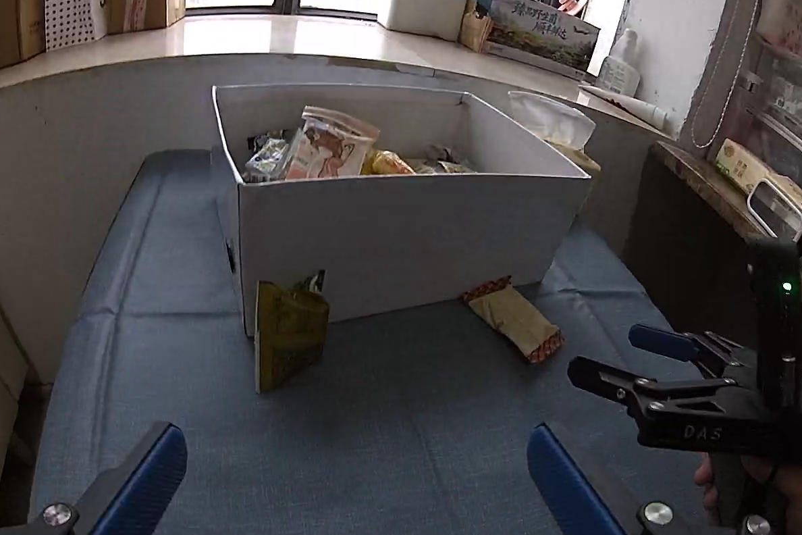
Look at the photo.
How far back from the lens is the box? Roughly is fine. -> Roughly 27 centimeters.
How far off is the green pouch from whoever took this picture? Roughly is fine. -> Roughly 25 centimeters.
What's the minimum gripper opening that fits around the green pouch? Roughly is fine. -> Roughly 4 centimeters.
